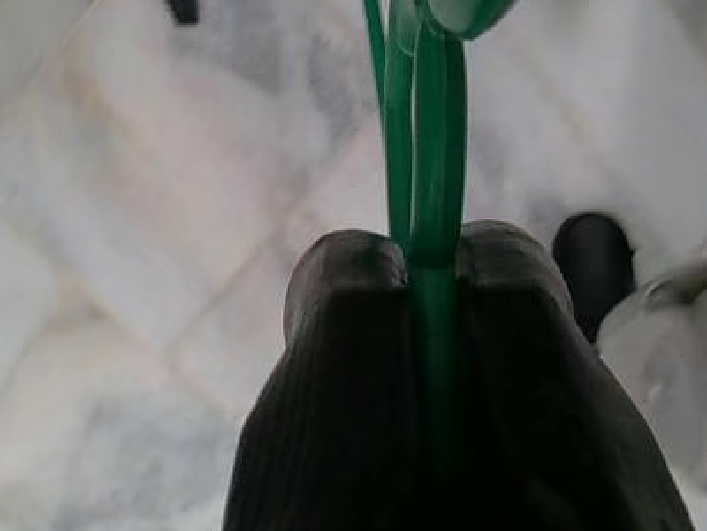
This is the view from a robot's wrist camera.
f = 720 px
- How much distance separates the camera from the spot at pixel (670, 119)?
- 23.3 in
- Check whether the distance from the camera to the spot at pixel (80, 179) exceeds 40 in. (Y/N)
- N
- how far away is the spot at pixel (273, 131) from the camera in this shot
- 25.4 in
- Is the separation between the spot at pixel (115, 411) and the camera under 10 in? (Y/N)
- N
